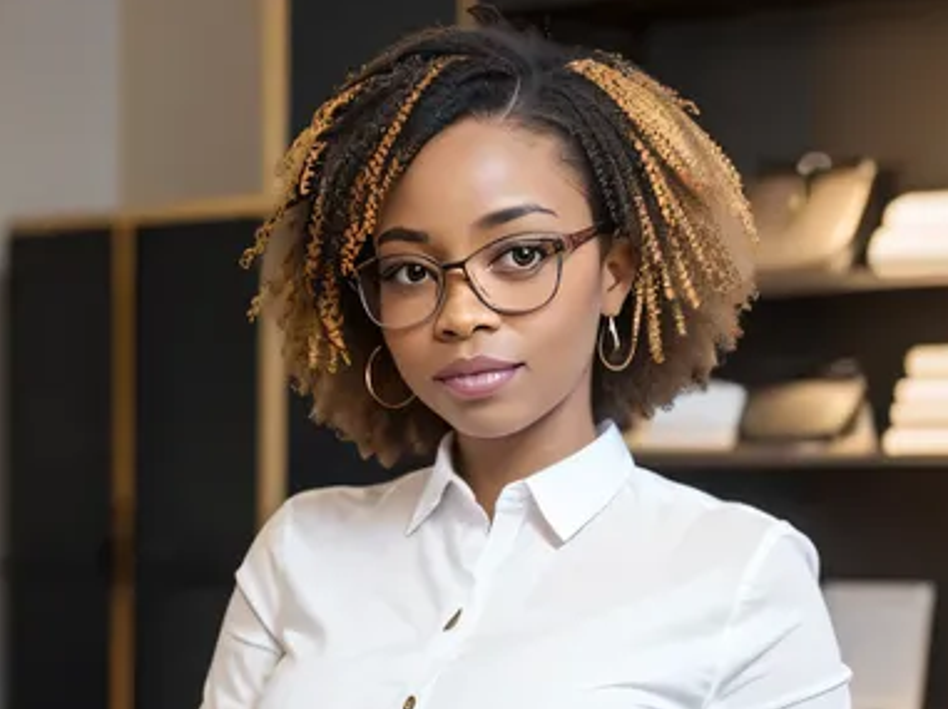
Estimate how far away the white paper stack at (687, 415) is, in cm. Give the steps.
Edge pixels: (631, 431), (739, 430)
Real size ≈ 16.4 cm
Size in the image = √((739 - 631)² + (431 - 430)²) = 108 px
Focal length ≈ 2450 px
Depth = focal length · real size / size in the image = 2450 · 16.4 / 108 = 372.0 cm
